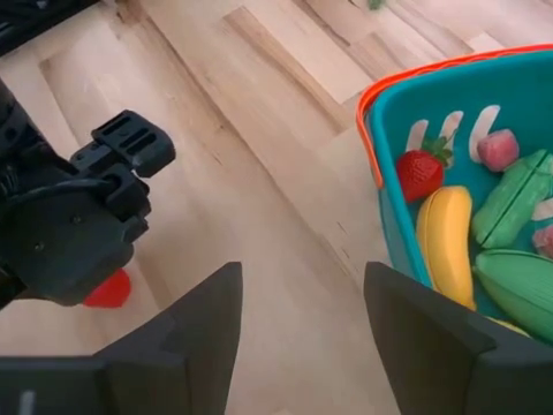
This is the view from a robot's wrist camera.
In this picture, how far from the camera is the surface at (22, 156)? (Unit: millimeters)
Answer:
185
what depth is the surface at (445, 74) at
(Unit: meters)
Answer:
0.246
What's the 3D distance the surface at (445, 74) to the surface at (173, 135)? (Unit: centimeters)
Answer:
24.5
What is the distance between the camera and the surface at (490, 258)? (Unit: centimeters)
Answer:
25.5
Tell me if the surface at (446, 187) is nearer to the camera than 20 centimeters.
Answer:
Nope
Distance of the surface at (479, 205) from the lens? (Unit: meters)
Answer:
0.297
